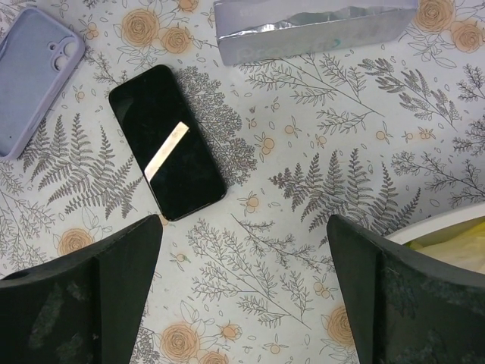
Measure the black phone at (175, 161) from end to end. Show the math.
True size ≈ 14.5 cm
Edges: (136, 76), (198, 209)
Apparent size = √((198 - 136)² + (209 - 76)²) = 147 px
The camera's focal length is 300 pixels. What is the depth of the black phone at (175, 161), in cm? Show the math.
Distance from the camera = focal length × true size / apparent size = 300 × 14.5 / 147 = 29.6 cm
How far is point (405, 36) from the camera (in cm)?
28.5
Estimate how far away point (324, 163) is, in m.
0.291
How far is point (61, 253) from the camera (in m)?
0.312
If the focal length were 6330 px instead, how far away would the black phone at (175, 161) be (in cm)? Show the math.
Distance from the camera = focal length × true size / apparent size = 6330 × 14.5 / 147 = 624.4 cm
